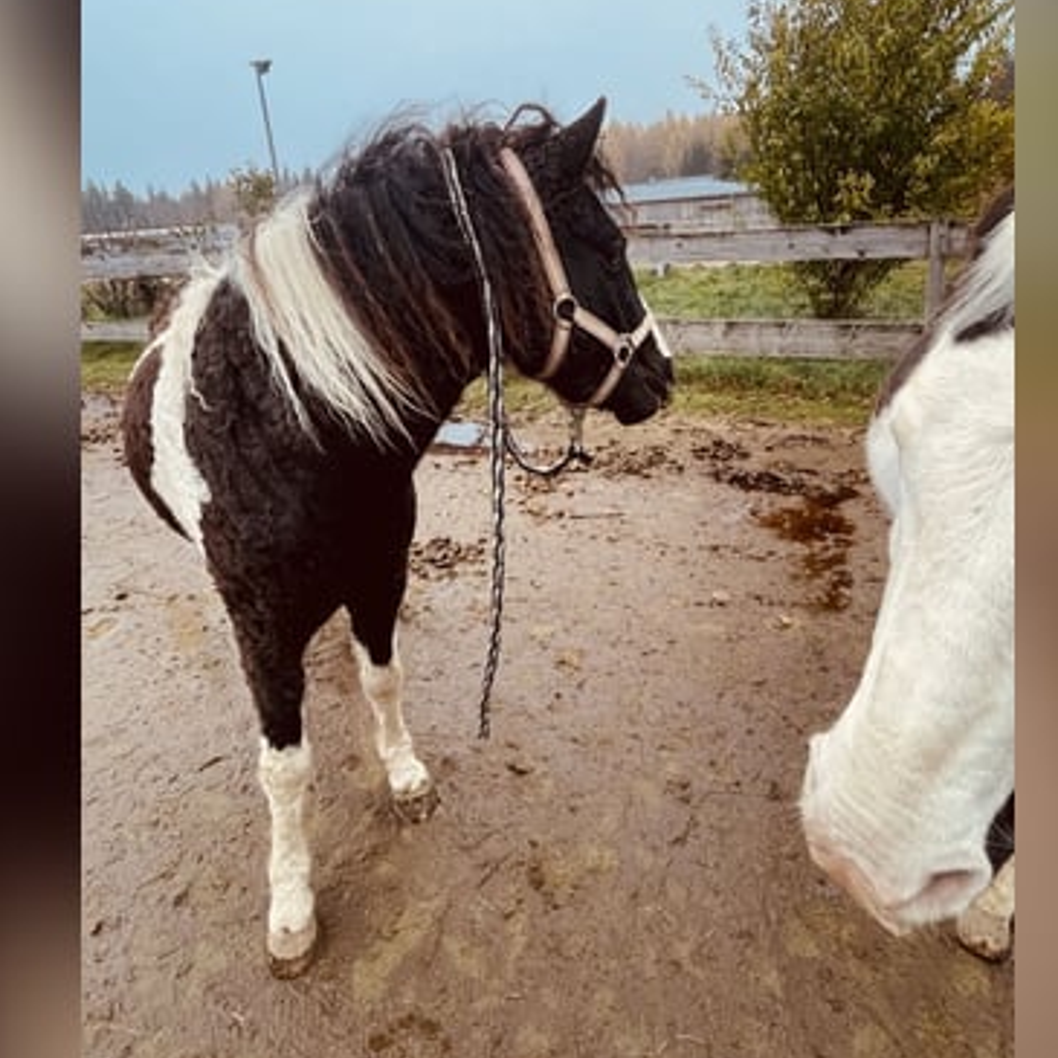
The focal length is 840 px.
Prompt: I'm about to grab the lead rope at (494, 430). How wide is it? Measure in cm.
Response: 2.0 cm.

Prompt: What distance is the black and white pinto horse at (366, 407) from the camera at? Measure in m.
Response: 1.472 m.

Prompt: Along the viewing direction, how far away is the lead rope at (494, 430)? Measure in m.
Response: 1.435 m.

